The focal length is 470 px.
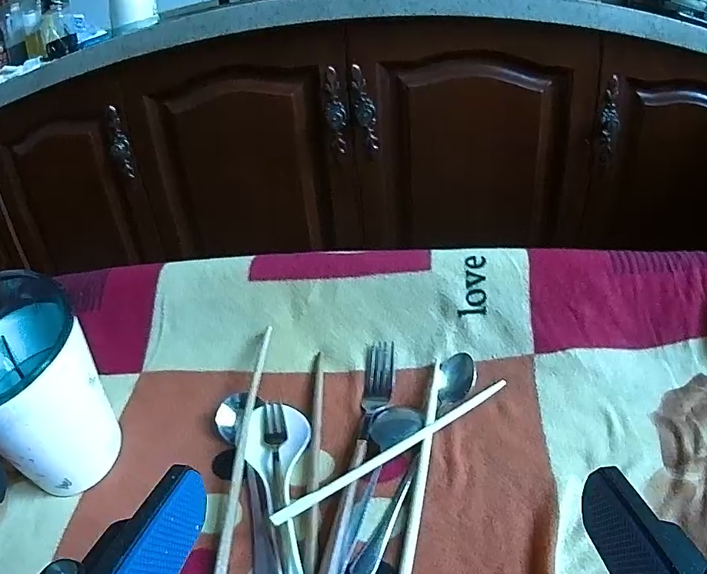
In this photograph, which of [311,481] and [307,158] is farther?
[307,158]

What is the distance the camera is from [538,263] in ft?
1.284

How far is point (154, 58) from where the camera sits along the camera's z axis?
2.235 ft

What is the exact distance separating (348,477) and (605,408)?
7.92 inches

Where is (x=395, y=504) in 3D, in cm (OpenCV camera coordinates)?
(2.6, 13.7, 27.7)

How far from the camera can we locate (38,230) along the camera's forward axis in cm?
89.1

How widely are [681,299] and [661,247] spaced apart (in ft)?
1.727

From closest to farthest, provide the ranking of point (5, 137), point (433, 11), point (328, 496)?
point (328, 496) → point (433, 11) → point (5, 137)

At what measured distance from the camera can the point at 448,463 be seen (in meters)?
0.297

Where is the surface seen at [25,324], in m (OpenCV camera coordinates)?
(-0.259, 0.021, 0.308)

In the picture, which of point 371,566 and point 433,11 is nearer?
point 371,566

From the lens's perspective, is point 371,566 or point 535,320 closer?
point 371,566

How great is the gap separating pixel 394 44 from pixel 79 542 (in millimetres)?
717

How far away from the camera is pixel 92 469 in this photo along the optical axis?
29.8 centimetres

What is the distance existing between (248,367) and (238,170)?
0.505 m

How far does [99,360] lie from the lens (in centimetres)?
41.0

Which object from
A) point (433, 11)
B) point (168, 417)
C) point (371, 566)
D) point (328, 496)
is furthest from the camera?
point (433, 11)

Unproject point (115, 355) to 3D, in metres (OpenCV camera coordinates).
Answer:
(-0.228, 0.059, 0.411)

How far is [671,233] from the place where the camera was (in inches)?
30.03

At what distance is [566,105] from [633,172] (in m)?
0.177

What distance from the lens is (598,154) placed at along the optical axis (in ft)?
2.320

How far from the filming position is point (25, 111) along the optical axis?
730 millimetres

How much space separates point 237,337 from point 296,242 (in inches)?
19.11
